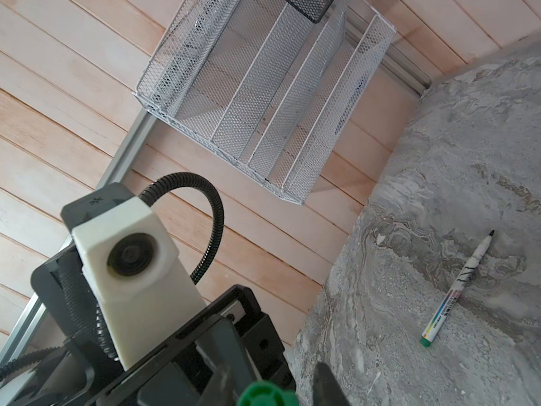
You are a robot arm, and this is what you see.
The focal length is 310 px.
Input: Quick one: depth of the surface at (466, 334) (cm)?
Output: 30.2 cm.
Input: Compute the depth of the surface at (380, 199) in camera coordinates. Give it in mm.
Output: 578 mm.
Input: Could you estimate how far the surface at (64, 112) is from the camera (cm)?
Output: 56.0 cm.
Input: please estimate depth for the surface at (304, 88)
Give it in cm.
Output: 55.3 cm.
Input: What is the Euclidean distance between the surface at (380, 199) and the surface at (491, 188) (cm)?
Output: 22.3 cm.
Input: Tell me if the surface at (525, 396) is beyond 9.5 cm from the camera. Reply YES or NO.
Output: YES.
